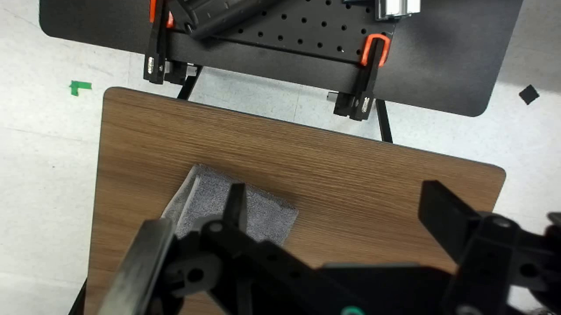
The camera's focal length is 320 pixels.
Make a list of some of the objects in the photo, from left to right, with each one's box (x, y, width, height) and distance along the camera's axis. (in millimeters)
- green tape: [69, 80, 23, 16]; 1135 mm
- black clamp: [143, 0, 26, 84]; 379 mm
- gray towel: [162, 164, 136, 82]; 453 mm
- black clamp: [334, 34, 56, 87]; 388 mm
- black tape square: [519, 84, 21, 21]; 1128 mm

